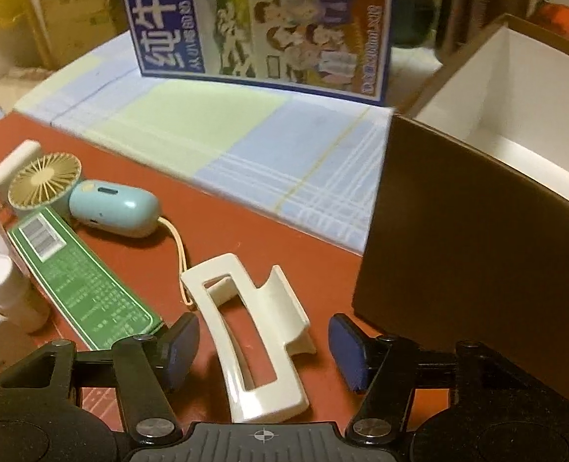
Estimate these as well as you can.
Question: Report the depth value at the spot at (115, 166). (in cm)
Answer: Around 28.5 centimeters

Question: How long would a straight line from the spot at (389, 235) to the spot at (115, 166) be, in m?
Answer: Around 0.239 meters

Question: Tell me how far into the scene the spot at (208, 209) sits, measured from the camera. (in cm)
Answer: Around 24.8 centimeters

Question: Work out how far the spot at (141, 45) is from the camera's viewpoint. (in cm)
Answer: Around 35.5 centimeters

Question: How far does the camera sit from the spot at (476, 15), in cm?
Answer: Around 33.6 centimeters

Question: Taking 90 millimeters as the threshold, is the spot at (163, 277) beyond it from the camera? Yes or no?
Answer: Yes

